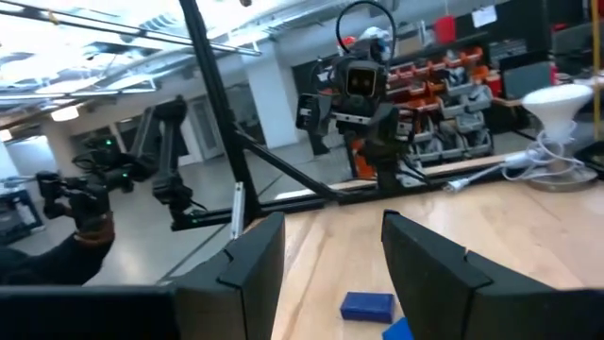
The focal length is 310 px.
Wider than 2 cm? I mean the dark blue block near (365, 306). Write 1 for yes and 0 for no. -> 1
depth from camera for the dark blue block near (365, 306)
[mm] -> 364 mm.
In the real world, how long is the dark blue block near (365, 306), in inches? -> 2.4 in.
